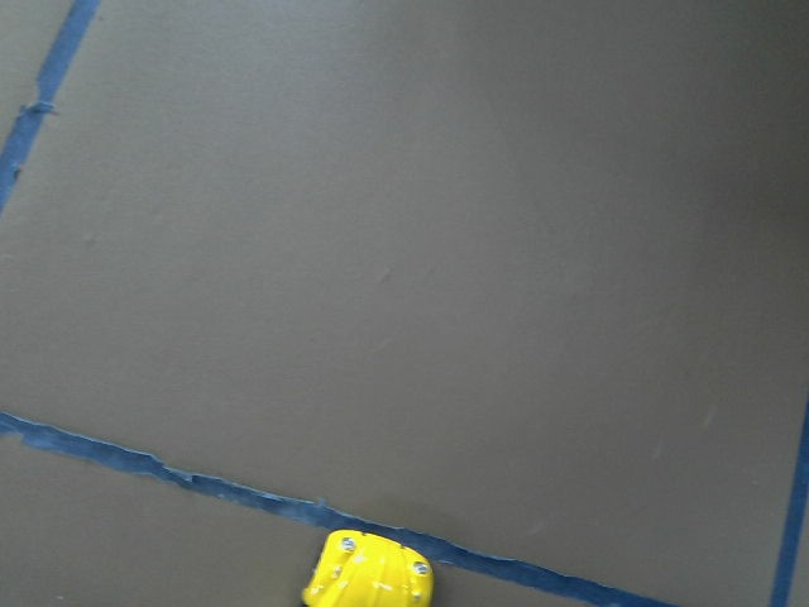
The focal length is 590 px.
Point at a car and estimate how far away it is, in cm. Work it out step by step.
Position in the image: (367, 569)
Endpoints: (315, 568), (431, 568)
Apparent size = 431 - 315 = 116 px
Actual size ≈ 4.6 cm
Depth = focal length · actual size / apparent size = 590 · 4.6 / 116 = 23.4 cm
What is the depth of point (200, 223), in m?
0.254
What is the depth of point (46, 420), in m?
0.232
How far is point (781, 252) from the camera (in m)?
0.308
